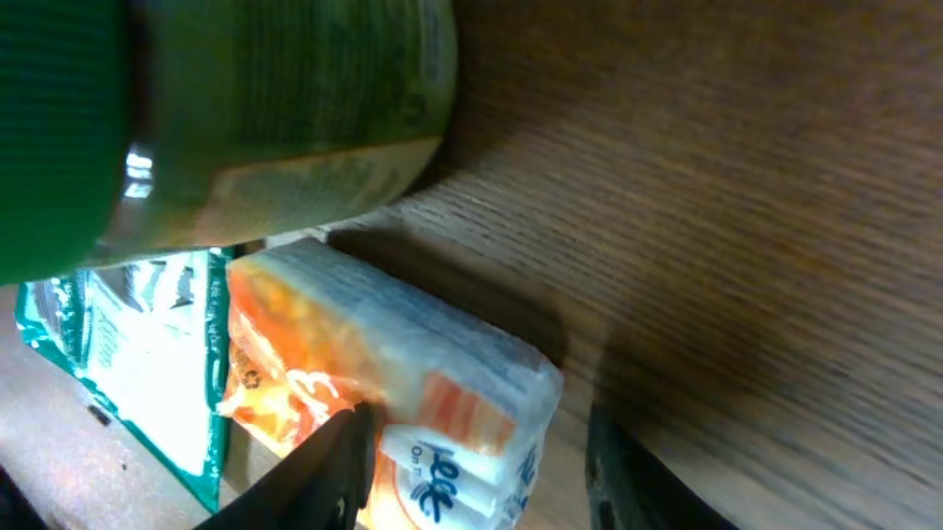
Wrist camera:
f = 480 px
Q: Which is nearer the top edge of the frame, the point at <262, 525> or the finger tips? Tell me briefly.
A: The finger tips are nearer the top of the frame than the point at <262, 525>.
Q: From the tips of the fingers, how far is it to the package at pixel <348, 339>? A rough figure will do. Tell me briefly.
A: 0.03 meters away.
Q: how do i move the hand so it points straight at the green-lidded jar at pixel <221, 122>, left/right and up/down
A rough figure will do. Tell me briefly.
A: Correction is 0.03 meters left and 0.06 meters up.
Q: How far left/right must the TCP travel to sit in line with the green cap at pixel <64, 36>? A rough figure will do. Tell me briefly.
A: Around 0.03 meters left.
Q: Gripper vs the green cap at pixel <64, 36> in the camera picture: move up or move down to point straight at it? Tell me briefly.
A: Go up.
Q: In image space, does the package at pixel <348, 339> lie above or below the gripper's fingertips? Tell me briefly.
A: The package at pixel <348, 339> appears above the gripper's fingertips in the camera image.
